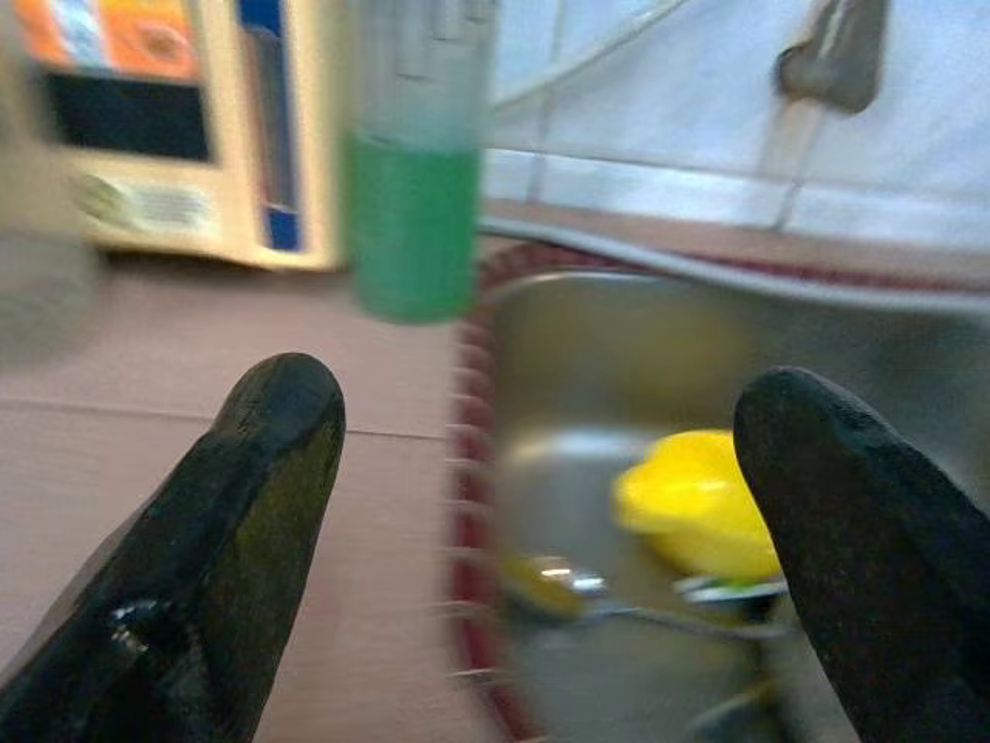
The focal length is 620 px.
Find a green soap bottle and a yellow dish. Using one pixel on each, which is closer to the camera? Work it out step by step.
Green soap bottle: pixel (413, 169), depth ≈ 25.4 cm
Yellow dish: pixel (698, 503), depth ≈ 36.7 cm
Comparison: 25.4 < 36.7
Closer: green soap bottle
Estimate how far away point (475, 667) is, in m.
0.162
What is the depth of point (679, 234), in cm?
44.2
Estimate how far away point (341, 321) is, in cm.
29.2
